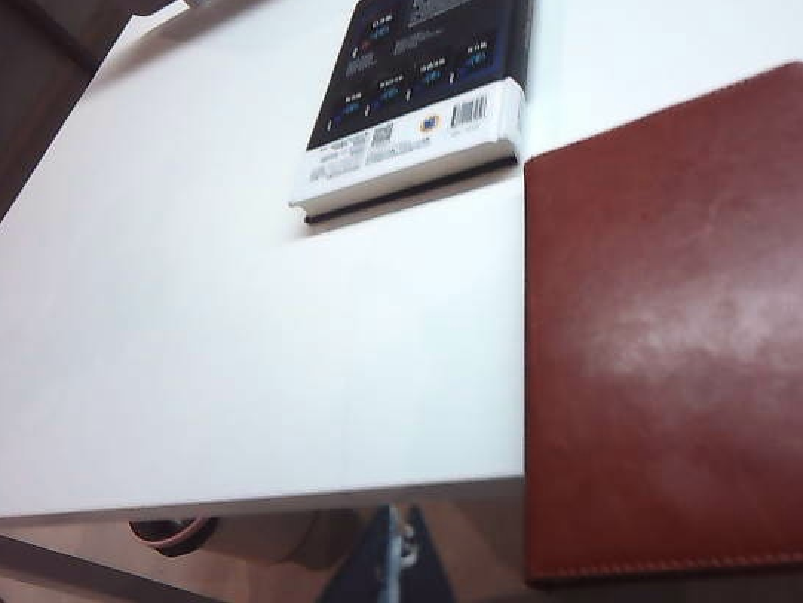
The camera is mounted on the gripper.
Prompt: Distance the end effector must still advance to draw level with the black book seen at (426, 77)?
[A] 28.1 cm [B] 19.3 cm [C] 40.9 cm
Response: [C]

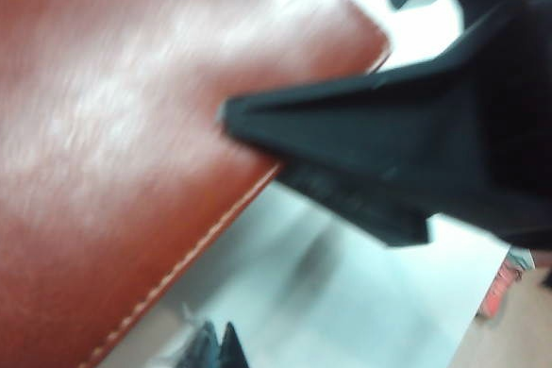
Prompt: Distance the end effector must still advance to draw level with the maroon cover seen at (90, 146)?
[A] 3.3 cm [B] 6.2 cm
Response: [A]

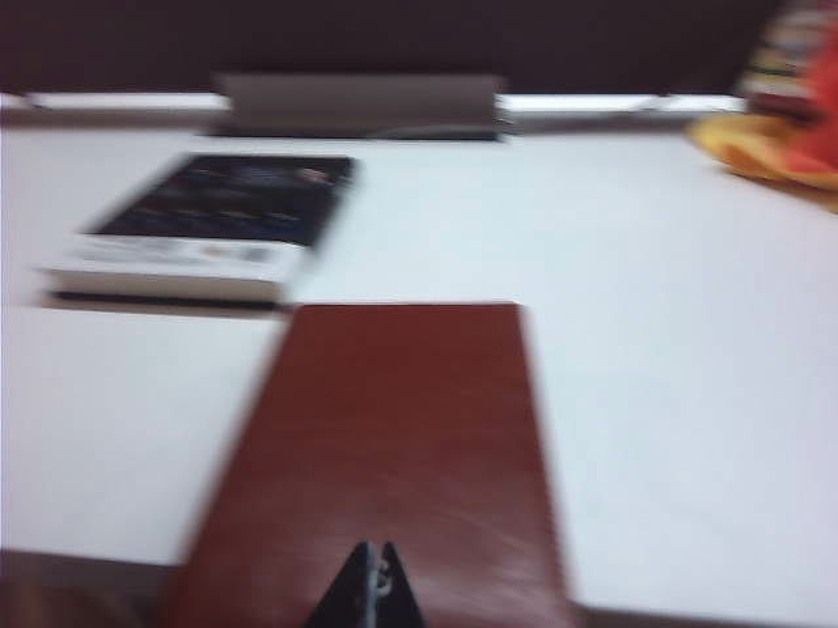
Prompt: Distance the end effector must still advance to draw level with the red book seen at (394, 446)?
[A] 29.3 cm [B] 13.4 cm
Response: [B]

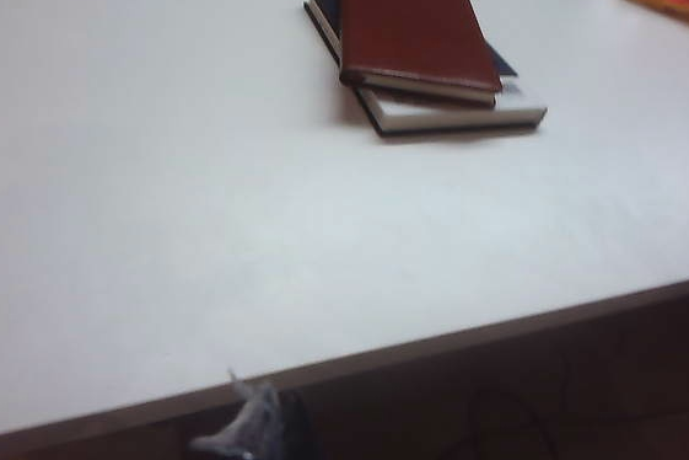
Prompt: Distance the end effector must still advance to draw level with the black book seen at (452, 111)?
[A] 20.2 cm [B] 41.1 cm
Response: [B]

